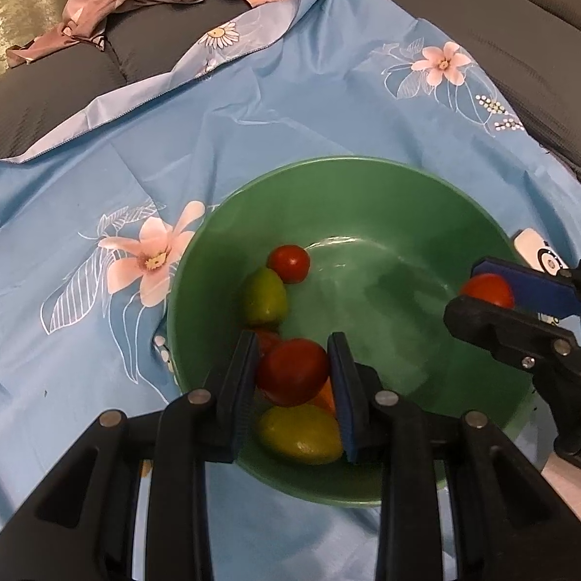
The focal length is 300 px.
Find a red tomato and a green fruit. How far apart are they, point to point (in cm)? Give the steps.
Red tomato: pixel (291, 263), depth ≈ 21.5 cm
Green fruit: pixel (265, 297), depth ≈ 19.5 cm
Offset in the image plane ≈ 2.8 cm
Depth offset = 21.5 − 19.5 = 2.0 cm
Total distance = √(offset in the image plane² + depth offset²) = √(2.8² + 2.0²) = 3.4 cm
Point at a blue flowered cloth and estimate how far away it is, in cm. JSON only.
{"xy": [52, 337], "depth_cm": 18.6}
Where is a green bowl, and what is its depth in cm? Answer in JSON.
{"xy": [393, 191], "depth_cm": 20.3}
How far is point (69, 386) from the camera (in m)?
0.18
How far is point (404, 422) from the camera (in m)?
0.07
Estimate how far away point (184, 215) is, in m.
0.23
